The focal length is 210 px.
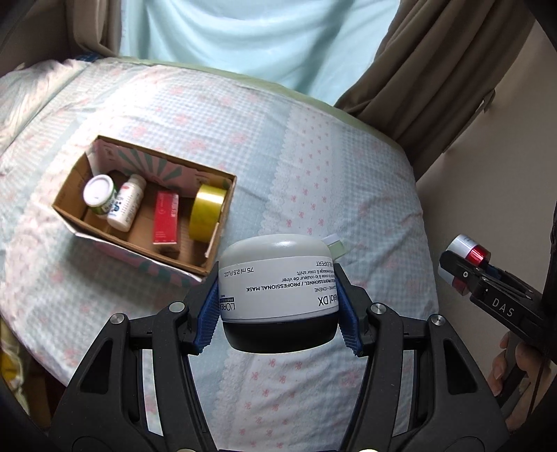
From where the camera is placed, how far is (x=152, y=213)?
0.362m

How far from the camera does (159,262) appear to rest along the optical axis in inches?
9.97

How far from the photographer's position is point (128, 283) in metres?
0.290

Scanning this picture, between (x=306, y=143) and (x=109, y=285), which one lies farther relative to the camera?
(x=306, y=143)

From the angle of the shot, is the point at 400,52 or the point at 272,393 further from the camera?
the point at 400,52

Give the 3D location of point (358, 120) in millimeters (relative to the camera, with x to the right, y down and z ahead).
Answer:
(304, -354, 733)

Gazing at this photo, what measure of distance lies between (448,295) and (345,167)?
563mm

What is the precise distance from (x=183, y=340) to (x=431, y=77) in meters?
0.899

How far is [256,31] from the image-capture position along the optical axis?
674 mm

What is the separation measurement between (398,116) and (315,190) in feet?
1.827

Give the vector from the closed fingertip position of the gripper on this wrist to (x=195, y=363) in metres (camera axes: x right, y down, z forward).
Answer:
(-0.135, 0.210, 0.132)

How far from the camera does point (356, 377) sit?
305 millimetres

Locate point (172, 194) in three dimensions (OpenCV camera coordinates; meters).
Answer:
(-0.192, -0.033, 0.353)

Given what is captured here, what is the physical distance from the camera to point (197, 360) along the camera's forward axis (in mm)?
267

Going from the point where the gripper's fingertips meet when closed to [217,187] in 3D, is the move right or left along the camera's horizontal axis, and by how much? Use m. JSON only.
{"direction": "left", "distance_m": 0.108}

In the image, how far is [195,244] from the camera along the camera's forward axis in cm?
36.3

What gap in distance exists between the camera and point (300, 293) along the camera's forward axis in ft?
0.240

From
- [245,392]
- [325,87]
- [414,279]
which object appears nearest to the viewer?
[245,392]

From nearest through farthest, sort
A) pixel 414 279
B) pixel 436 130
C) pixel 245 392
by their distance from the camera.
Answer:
1. pixel 245 392
2. pixel 414 279
3. pixel 436 130

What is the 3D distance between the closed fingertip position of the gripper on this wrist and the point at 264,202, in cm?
32.3

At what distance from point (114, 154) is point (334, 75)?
0.907 meters

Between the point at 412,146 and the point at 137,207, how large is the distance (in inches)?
39.99

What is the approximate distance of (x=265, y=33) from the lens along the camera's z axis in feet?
2.232

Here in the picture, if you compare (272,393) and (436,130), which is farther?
(436,130)

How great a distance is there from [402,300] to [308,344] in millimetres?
479

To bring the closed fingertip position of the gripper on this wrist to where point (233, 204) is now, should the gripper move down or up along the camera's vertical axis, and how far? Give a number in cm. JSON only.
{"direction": "up", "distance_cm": 5.2}

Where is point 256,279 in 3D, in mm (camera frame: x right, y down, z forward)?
(-8, 24, 75)
